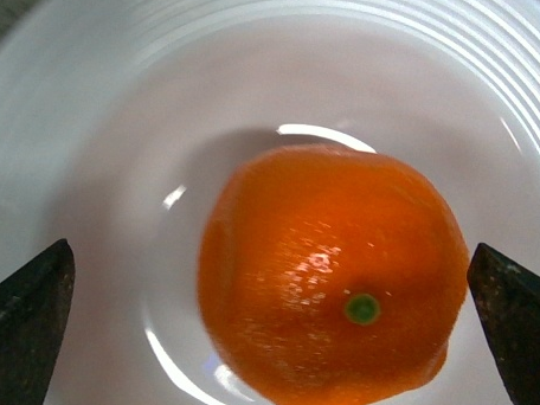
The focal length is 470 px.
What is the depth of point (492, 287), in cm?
9.4
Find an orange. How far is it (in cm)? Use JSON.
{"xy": [335, 255], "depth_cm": 10.8}
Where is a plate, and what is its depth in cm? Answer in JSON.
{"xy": [232, 36], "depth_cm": 13.9}
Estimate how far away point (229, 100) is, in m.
0.152
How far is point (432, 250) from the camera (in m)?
0.113
